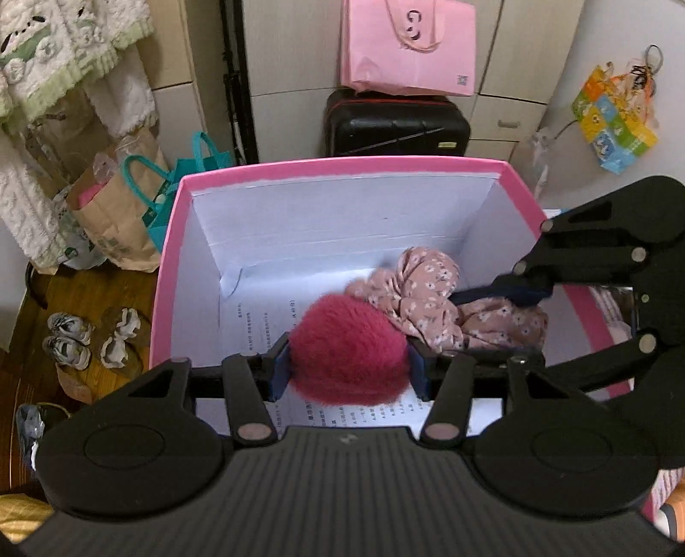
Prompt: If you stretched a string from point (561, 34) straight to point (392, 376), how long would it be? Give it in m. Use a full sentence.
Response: Point (392, 376) lies at a distance from point (561, 34) of about 1.18 m.

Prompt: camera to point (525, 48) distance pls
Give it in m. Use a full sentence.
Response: Point (525, 48) appears at a camera distance of 0.71 m.

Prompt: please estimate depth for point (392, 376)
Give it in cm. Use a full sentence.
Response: The camera is separated from point (392, 376) by 13 cm.

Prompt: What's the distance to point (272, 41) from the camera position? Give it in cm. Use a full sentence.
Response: Measured from the camera, point (272, 41) is 62 cm away.

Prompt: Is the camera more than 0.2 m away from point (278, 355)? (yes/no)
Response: no

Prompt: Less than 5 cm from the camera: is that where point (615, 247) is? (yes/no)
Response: no

